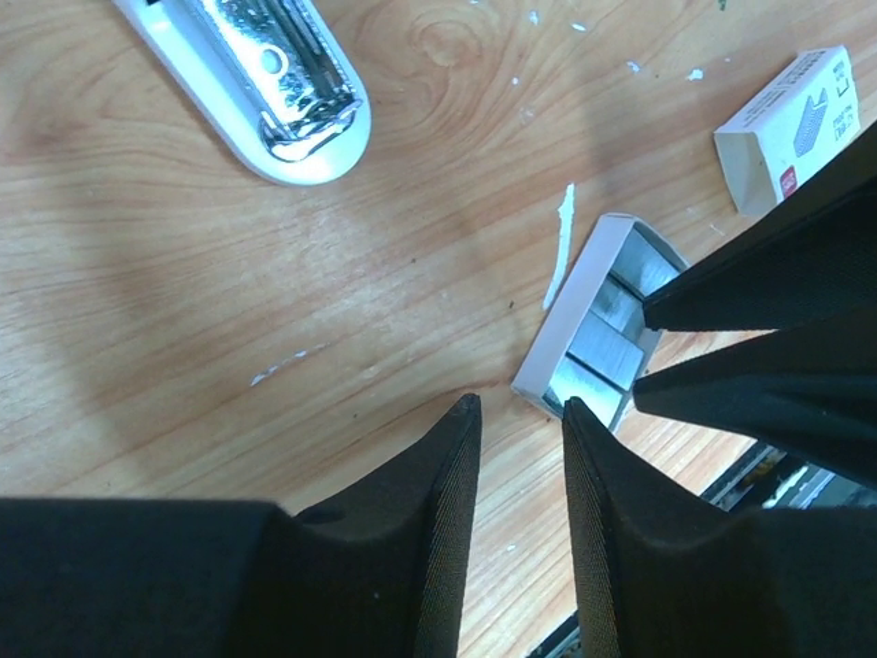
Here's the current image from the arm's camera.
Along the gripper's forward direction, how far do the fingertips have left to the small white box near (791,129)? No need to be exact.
9 cm

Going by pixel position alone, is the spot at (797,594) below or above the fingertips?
Below

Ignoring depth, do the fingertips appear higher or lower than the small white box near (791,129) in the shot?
Lower

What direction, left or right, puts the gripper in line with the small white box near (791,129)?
Right

